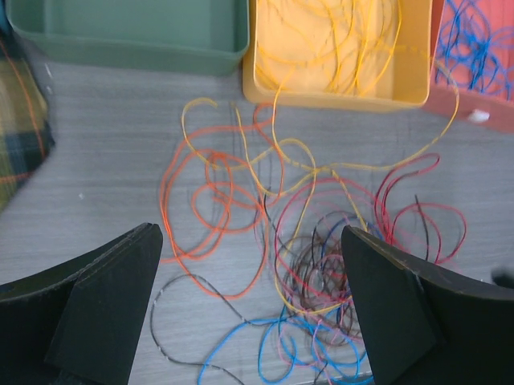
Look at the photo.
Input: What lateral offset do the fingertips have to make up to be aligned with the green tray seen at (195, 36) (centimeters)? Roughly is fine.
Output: left: 6 centimeters
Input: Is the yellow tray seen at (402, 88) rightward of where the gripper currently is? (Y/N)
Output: Y
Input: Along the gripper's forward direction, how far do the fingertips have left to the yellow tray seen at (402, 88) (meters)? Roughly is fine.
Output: 0.23 meters
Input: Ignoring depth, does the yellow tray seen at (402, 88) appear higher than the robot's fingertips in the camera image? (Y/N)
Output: Y
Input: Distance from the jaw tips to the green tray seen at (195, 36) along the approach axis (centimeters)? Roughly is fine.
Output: 24 centimeters
